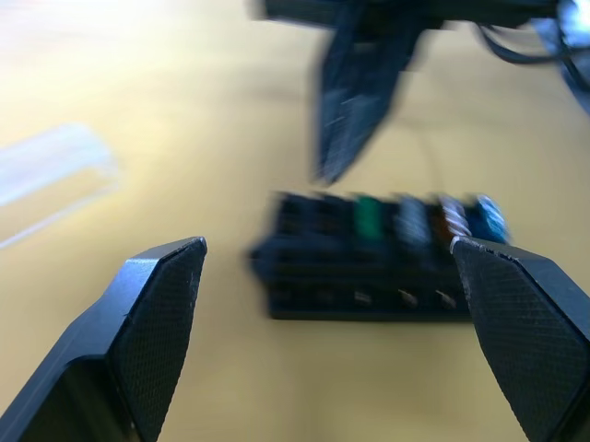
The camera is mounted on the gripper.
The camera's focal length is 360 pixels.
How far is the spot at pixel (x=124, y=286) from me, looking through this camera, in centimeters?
6.9 cm
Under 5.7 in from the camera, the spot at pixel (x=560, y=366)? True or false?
true
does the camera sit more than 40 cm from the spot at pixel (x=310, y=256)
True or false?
false
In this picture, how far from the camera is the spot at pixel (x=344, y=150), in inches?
5.4 in
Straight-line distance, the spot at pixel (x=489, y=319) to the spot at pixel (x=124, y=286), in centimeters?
8.1 cm
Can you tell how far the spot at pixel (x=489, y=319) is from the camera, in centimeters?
8.4 cm
